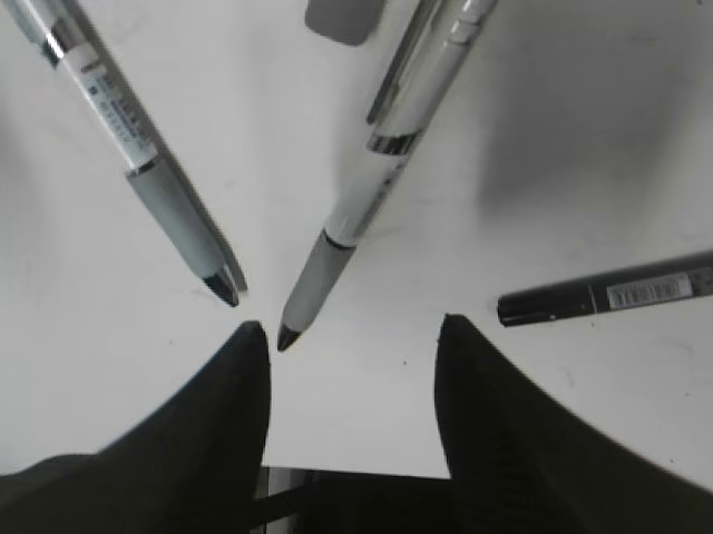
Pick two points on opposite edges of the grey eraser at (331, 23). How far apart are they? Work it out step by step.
Actual size ≈ 1.8 cm
Edge pixels: (305, 23), (379, 23)
Size in the image = 379 − 305 = 74 px
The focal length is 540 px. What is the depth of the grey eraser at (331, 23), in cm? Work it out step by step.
Distance from the camera = focal length × actual size / size in the image = 540 × 1.8 / 74 = 13.1 cm
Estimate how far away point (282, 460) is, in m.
0.23
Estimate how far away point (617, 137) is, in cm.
13.7
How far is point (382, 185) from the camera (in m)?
0.15
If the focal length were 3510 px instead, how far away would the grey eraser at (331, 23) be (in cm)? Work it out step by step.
Distance from the camera = focal length × actual size / size in the image = 3510 × 1.8 / 74 = 85.4 cm
